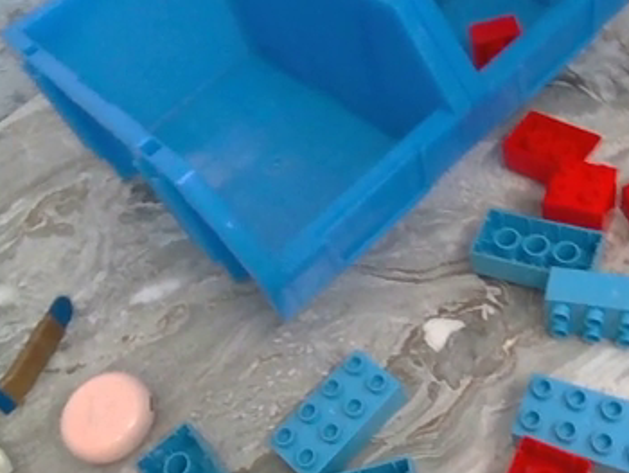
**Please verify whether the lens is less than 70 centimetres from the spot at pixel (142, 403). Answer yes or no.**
yes

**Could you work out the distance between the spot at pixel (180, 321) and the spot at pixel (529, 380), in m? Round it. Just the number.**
0.20

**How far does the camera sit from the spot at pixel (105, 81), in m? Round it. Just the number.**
0.49

